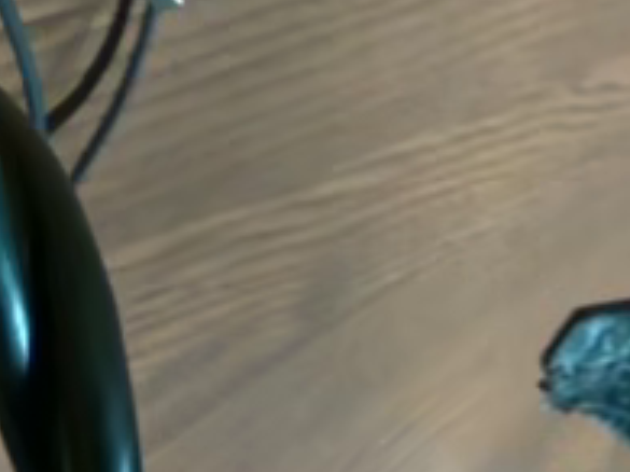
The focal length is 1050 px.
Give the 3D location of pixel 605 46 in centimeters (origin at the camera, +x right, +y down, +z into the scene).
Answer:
(17.2, -11.5, 68.1)

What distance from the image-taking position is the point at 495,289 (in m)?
0.642

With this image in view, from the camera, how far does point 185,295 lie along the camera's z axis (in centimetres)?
38.6

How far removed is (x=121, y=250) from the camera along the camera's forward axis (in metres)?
0.348

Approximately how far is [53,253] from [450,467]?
2.037ft

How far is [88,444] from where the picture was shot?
64mm

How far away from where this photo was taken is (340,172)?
458 mm

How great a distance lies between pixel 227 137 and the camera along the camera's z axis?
38.2 centimetres

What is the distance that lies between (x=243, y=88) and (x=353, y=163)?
9.4cm

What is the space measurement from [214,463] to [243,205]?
0.369 feet

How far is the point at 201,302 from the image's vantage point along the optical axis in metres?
0.397

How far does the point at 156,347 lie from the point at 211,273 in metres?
0.036

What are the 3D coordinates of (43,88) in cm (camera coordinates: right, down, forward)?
(-8.0, -4.3, 29.9)

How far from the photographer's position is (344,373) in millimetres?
512

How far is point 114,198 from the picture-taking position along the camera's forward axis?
33.8 cm

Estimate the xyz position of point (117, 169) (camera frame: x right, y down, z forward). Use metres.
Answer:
(-0.065, -0.021, 0.336)
